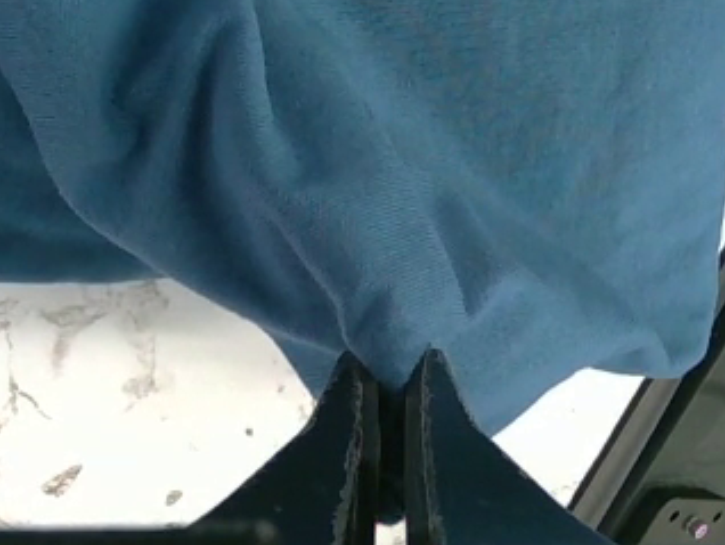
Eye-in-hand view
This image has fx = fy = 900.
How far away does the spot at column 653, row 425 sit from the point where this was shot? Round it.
About 0.37 metres.

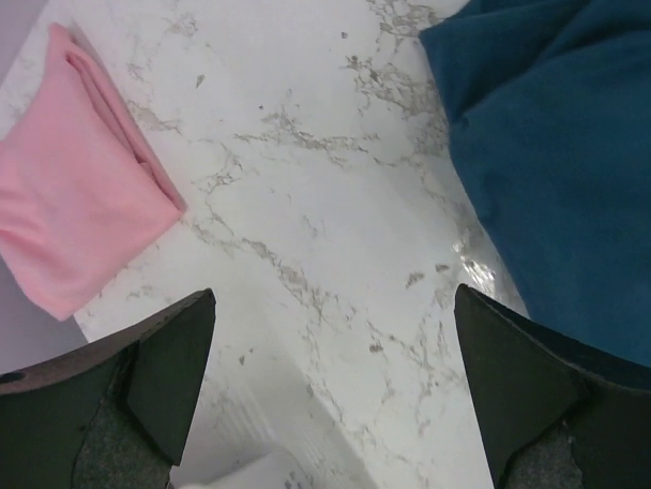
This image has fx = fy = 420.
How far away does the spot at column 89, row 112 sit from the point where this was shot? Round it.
About 0.35 metres.

